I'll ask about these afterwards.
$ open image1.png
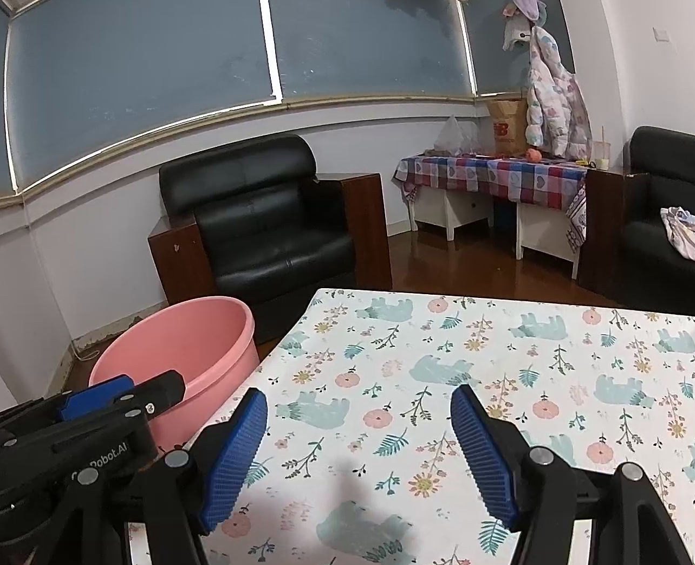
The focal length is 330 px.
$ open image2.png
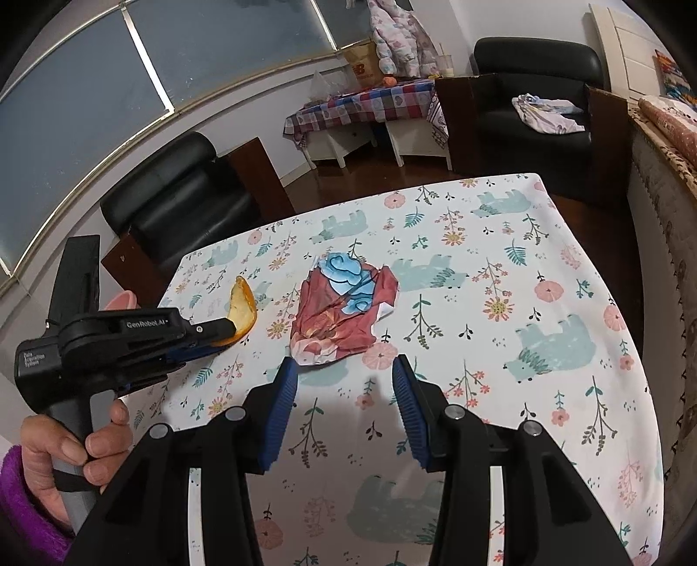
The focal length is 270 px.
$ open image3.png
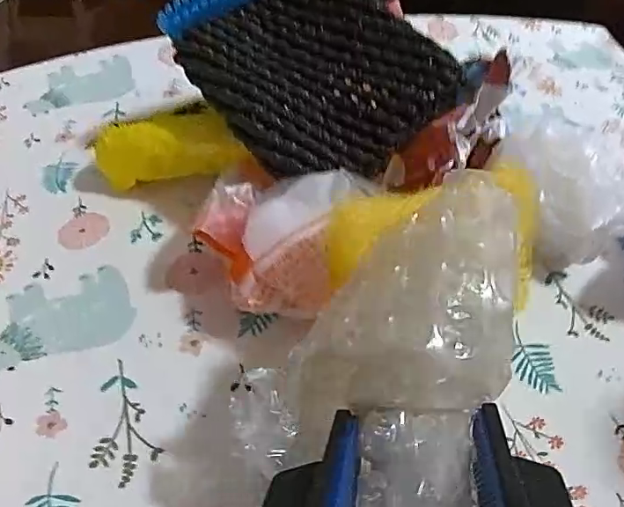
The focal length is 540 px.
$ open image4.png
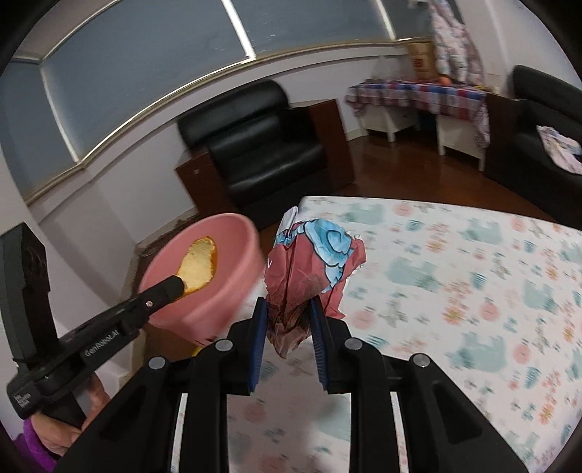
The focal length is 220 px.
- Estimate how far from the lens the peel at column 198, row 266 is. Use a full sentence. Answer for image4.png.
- Measured from the camera, the peel at column 198, row 266 is 174 millimetres away.
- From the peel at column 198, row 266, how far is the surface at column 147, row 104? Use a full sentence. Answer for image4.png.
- Going straight from the peel at column 198, row 266 to the surface at column 147, row 104 covers 1729 millimetres.
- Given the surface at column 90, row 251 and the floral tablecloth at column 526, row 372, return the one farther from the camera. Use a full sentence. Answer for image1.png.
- Given the surface at column 90, row 251 and the floral tablecloth at column 526, row 372, the farther one from the lens is the surface at column 90, row 251.
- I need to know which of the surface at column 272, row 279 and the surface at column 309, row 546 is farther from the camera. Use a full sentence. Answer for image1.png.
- For the surface at column 272, row 279 versus the surface at column 309, row 546, the deeper object is the surface at column 272, row 279.
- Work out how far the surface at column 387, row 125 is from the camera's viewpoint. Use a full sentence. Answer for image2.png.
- The estimated depth of the surface at column 387, row 125 from the camera is 1348 millimetres.
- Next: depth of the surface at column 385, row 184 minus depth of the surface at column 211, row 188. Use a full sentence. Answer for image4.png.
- Along the depth axis, the surface at column 385, row 184 lies beyond the surface at column 211, row 188 by 227 millimetres.
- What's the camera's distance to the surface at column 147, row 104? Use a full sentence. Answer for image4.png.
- The distance from the camera to the surface at column 147, row 104 comes out to 1144 millimetres.
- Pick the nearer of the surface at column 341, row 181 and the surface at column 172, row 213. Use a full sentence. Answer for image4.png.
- Of the two, the surface at column 341, row 181 and the surface at column 172, row 213, the one nearest the camera is the surface at column 341, row 181.
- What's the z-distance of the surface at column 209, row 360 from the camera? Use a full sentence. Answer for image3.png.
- The surface at column 209, row 360 sits 175 millimetres from the camera.
